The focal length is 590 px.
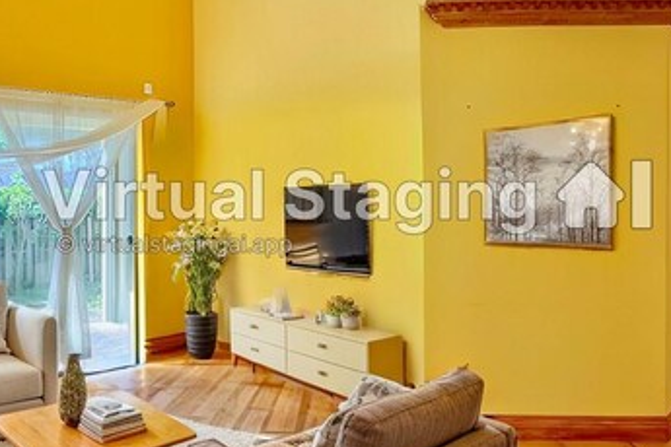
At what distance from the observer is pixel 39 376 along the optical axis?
3811 millimetres

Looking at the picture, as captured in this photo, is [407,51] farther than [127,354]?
No

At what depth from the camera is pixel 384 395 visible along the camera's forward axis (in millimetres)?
2138

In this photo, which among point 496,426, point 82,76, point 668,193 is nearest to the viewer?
point 496,426

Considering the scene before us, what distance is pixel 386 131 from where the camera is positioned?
4.17 metres

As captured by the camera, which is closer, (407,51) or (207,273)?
(407,51)

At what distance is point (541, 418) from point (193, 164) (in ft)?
13.2

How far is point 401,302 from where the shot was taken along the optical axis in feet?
13.4

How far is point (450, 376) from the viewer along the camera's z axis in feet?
6.74

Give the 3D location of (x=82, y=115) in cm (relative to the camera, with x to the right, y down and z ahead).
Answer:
(-216, -93, 507)

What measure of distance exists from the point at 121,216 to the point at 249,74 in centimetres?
175

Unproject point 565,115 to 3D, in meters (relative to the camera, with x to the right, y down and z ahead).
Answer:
(1.39, -0.66, 3.50)

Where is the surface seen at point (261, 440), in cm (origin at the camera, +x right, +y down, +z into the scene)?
(-45, 133, 369)

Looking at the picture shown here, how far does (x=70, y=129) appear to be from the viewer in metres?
5.01

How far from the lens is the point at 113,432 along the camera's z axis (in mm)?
2647

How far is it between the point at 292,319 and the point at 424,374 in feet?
4.11

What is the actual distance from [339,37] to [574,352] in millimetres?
2807

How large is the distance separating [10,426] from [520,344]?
280cm

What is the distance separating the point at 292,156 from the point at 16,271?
2.44 m

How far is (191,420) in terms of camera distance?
13.2ft

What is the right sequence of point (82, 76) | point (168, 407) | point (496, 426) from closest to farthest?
point (496, 426), point (168, 407), point (82, 76)

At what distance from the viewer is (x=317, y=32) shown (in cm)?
470

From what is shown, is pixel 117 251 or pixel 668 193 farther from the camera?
pixel 117 251
